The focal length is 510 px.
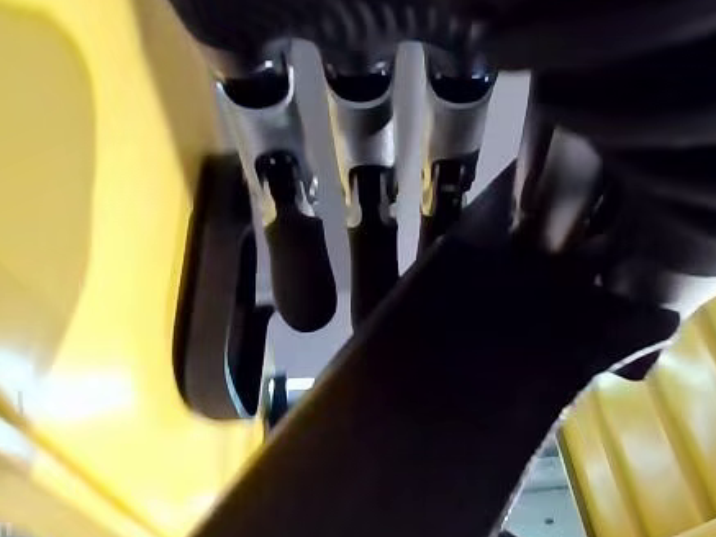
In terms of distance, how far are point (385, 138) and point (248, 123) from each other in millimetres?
40

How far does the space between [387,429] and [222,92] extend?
82mm

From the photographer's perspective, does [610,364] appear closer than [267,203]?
Yes

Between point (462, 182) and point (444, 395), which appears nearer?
point (444, 395)

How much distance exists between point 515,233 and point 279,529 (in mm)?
63

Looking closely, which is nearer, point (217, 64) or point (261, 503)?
point (261, 503)

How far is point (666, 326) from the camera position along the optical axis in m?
0.08

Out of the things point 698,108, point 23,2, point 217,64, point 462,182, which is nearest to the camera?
point 698,108

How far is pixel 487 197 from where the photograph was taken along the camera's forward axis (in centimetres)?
9.7

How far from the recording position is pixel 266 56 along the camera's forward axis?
10.4 cm

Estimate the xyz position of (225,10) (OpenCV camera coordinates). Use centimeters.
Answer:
(-2.0, -3.9, 8.8)

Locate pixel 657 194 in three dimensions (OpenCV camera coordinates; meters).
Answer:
(0.038, -0.009, 0.063)

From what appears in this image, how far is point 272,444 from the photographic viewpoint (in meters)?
0.07

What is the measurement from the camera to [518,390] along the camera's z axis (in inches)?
2.97

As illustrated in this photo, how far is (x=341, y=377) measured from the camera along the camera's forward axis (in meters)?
0.08

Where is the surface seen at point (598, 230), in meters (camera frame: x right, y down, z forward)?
(0.039, -0.006, 0.081)

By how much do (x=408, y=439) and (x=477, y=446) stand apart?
1.0cm

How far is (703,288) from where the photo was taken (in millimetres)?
75

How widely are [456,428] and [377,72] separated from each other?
0.282 feet

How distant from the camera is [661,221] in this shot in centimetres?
6.8

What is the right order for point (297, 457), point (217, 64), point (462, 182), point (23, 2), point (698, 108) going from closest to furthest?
point (698, 108) → point (297, 457) → point (217, 64) → point (462, 182) → point (23, 2)

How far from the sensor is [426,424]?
0.07 m
